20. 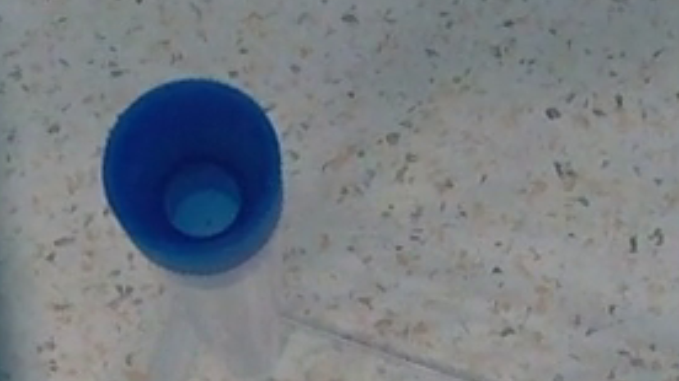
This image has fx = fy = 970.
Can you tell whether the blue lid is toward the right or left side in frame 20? Left.
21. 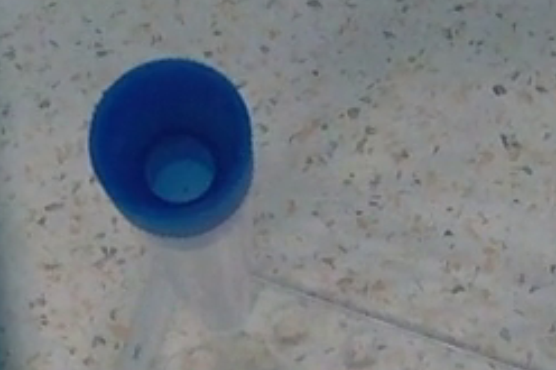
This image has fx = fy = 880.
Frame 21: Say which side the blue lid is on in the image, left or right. Left.
